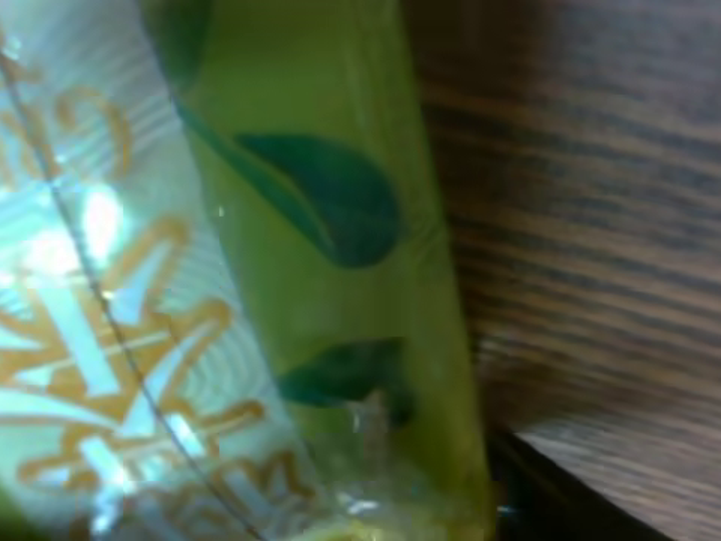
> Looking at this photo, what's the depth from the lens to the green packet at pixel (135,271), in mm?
54 millimeters
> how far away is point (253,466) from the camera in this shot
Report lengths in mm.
61 millimeters
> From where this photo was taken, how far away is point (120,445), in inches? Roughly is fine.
2 inches
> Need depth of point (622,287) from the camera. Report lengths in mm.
86 millimeters
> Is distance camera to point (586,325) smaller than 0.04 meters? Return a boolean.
False
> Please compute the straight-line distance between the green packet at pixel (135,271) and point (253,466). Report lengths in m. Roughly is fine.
0.03 meters
